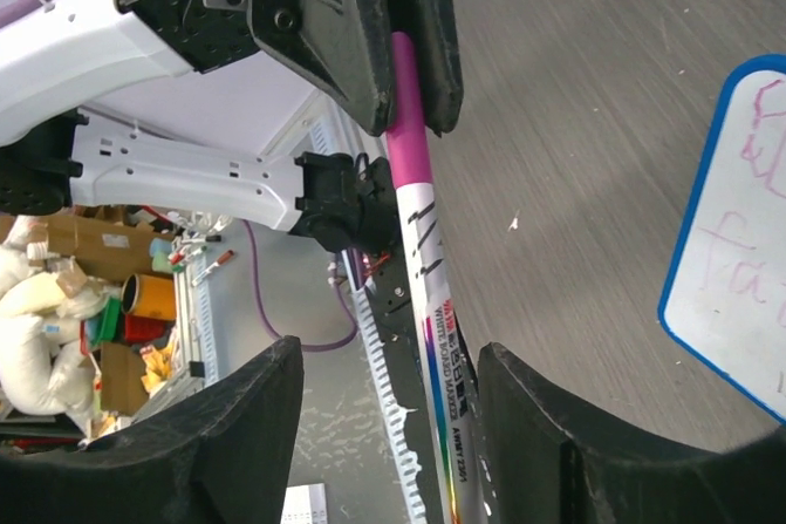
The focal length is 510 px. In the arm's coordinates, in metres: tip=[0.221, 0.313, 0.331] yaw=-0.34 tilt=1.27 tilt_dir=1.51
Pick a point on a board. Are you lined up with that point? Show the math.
Board: at (780, 305)
Going straight down, the gripper lands at: (671, 402)
Gap right in the image ~ 0.084 m
Gap up in the image ~ 0.044 m
Image right, in the arm's axes = (cos(yaw), sin(yaw)) = (cos(-0.34), sin(-0.34)) = (0.943, -0.333)
Image up, in the arm's axes = (-sin(yaw), cos(yaw)) = (0.333, 0.943)
Move = gap right * image right + gap up * image up = 0.084 * (0.943, -0.333) + 0.044 * (0.333, 0.943) = (0.094, 0.014) m
Target = tip + move = (0.221, 0.313) + (0.094, 0.014) = (0.315, 0.327) m
Distance to move = sqrt(0.094**2 + 0.014**2) = 0.095 m
Lined up (within 0.02 m)? 0.095 >= 0.02, so no
